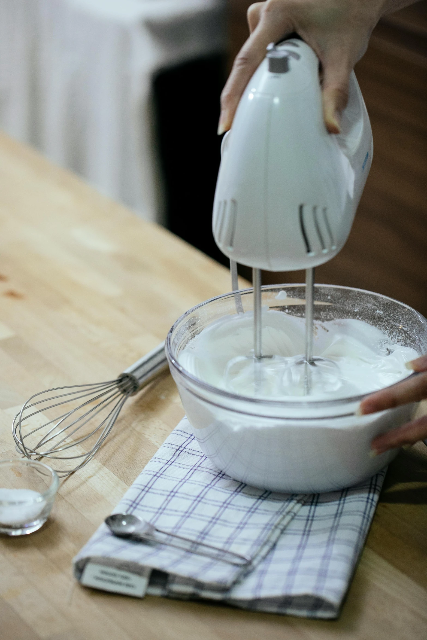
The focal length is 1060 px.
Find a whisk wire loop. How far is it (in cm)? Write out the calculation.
Position in the image: (80, 414)
Endpoints: (20, 452), (166, 360)
Size in pixels = sqrt((166 - 20)^2 + (452 - 360)^2) = 173 px
Actual size: about 16.3 cm
Distance from the camera = focal length * actual size / size in pixels = 1060 * 16.3 / 173 = 99.9 cm
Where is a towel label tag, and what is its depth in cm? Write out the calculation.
Position in the image: (114, 580)
Endpoints: (83, 573), (147, 587)
Size in pixels = sqrt((147 - 83)^2 + (587 - 573)^2) = 66 px
Actual size: about 4.9 cm
Distance from the camera = focal length * actual size / size in pixels = 1060 * 4.9 / 66 = 78.7 cm
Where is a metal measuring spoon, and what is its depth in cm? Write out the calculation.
Position in the image: (168, 539)
Endpoints: (105, 520), (249, 563)
Size in pixels = sqrt((249 - 105)^2 + (563 - 520)^2) = 150 px
Actual size: about 11.6 cm
Distance from the camera = focal length * actual size / size in pixels = 1060 * 11.6 / 150 = 82.0 cm
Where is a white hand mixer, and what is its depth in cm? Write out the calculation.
Position in the image: (289, 182)
Endpoints: (294, 38), (305, 392)
Size in pixels = sqrt((305 - 294)^2 + (392 - 38)^2) = 354 px
Actual size: about 25.4 cm
Distance from the camera = focal length * actual size / size in pixels = 1060 * 25.4 / 354 = 76.1 cm
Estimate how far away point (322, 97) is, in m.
0.782
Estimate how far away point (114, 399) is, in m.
1.020
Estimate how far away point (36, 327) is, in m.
1.162
